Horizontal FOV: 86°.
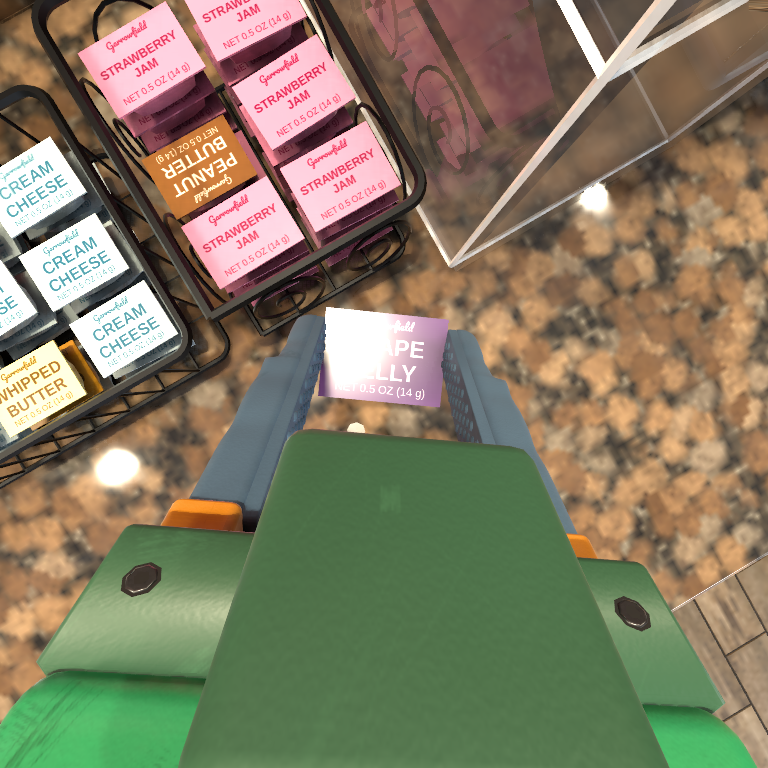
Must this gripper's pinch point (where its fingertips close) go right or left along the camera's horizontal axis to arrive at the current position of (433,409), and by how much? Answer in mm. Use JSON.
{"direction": "right", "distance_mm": 36}

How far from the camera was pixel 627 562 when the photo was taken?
6.5cm

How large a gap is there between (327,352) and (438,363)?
1.79 inches

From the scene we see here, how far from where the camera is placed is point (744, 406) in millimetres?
312

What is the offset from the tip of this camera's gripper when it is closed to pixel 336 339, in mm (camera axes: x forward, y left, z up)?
(-2, 20, 1)

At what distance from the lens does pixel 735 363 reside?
0.311m

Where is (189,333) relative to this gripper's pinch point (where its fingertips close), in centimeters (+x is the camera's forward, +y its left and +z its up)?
(5.7, 10.7, 1.0)

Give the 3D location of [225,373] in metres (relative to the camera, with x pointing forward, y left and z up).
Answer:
(0.294, 0.114, 0.008)

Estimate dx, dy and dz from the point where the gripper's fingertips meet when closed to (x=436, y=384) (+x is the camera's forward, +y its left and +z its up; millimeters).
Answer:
(1, -21, -18)

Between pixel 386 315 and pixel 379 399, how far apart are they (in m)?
0.034

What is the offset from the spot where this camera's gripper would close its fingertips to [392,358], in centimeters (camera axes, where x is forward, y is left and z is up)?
(0.0, -0.3, -0.7)

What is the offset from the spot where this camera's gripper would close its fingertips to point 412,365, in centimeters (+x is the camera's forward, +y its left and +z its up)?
(0.0, -1.1, -1.0)

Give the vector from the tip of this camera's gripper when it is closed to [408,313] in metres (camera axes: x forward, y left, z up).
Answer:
(0.131, -0.017, 0.034)

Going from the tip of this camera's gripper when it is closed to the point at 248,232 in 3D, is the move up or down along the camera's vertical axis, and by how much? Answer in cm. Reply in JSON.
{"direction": "up", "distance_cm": 5.9}

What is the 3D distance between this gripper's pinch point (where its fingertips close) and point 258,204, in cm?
10.5

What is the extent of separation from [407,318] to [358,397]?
1.49 inches

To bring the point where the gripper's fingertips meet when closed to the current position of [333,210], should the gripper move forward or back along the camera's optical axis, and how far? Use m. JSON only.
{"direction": "forward", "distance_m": 0.041}

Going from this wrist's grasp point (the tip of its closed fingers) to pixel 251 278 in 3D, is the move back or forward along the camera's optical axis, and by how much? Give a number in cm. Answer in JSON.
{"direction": "forward", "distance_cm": 5.7}

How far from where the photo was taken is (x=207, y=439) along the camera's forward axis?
0.970ft

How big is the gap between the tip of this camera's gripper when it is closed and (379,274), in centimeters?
14.3
